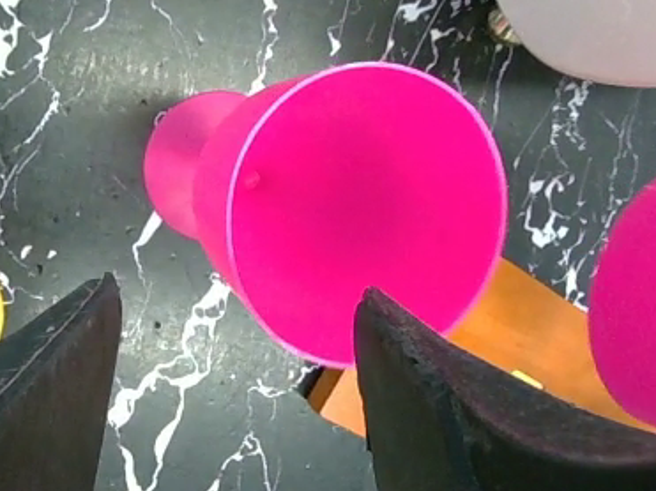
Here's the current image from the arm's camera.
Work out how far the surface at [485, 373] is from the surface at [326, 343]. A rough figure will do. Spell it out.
Eleven centimetres

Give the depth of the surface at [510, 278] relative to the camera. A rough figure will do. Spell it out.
Thirty-nine centimetres

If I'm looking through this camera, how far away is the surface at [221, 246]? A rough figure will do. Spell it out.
Eighteen centimetres

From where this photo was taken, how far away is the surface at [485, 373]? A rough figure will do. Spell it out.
Ten centimetres

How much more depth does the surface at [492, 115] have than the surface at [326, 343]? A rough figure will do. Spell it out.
Nineteen centimetres

